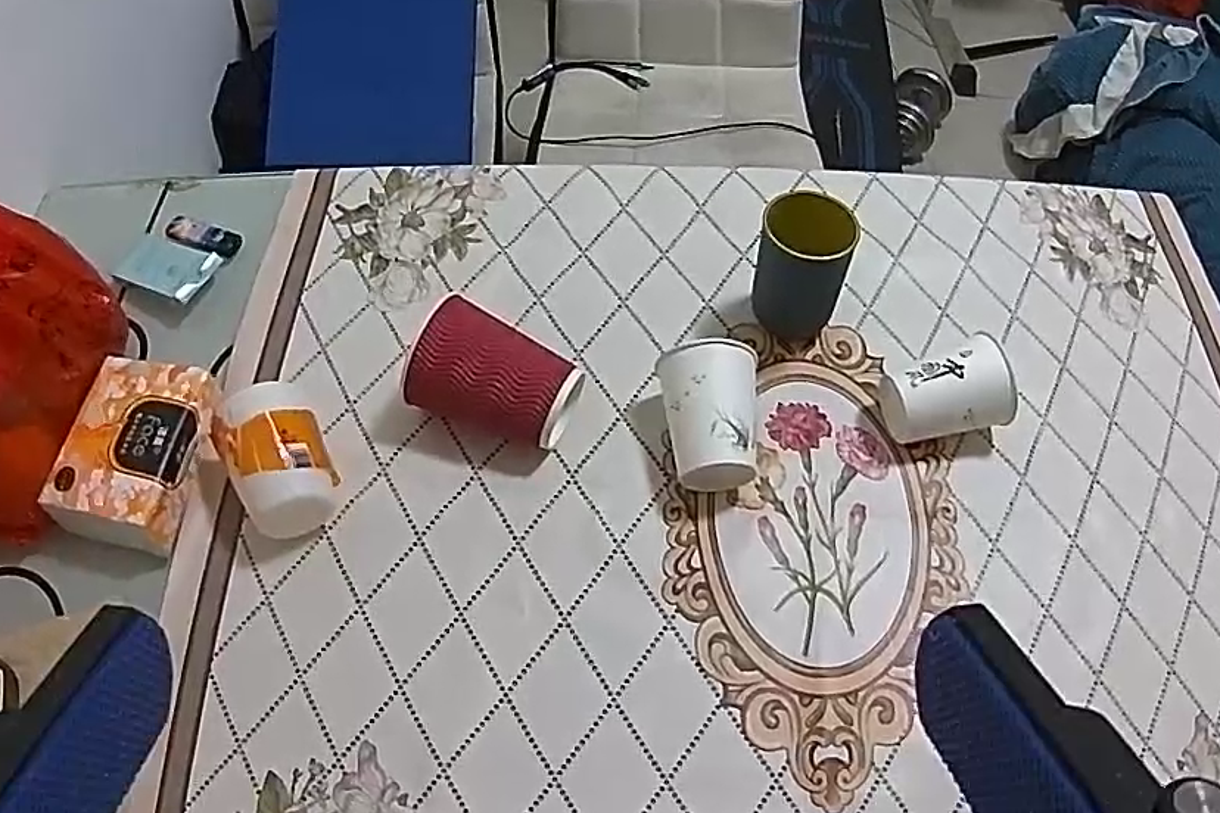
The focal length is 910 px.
1. If I tell you to grab whichever is farther right in the image, which do you take, the white paper cup at pixel [702, 377] or the red cup at pixel [473, 371]?
The white paper cup.
2. Would 'it's to the left of the white paper cup at pixel [702, 377]' be a correct hint for locating the red cup at pixel [473, 371] in this photo?
Yes.
